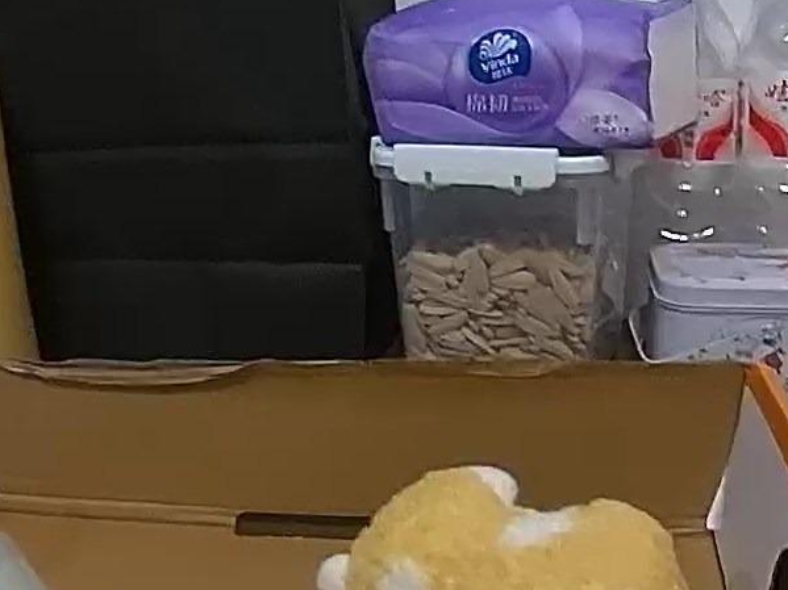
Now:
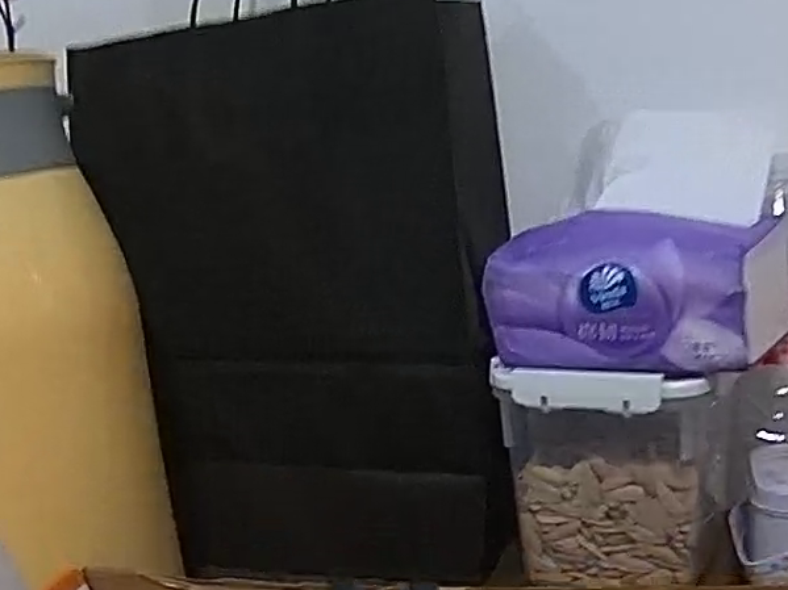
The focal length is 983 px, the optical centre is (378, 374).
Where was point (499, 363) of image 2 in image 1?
[380, 141]
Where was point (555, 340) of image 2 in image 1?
[442, 115]
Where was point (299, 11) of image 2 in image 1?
out of view
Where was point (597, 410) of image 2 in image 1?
[487, 186]
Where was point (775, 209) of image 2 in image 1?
out of view
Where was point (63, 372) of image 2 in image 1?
out of view
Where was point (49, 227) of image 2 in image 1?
out of view
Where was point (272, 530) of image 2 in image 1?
[139, 330]
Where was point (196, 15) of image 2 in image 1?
out of view
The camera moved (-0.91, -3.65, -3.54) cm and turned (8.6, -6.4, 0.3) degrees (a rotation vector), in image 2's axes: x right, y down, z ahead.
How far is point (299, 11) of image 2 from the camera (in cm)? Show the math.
In image 1: out of view, so can't triangulate
Estimated depth ≈ 50.9 cm
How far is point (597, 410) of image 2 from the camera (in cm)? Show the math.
In image 1: (487, 186)
Lens distortion: small
Without the rotation = (487, 186) rotated by (-8.6, 6.4, -0.3) degrees = (597, 333)
Shift in y = 333 - 410 = -77 px
Pixels from centre = 333 - 374 = -41 px
Depth = (focal length · move down - pixels from centre · move ahead) / shift = (983 · (-3.65) - (-41) · (-3.54)) / (-77) = (-3587.95 - 145.14) / (-77) = -3733.09 / (-77) = 48.5 cm
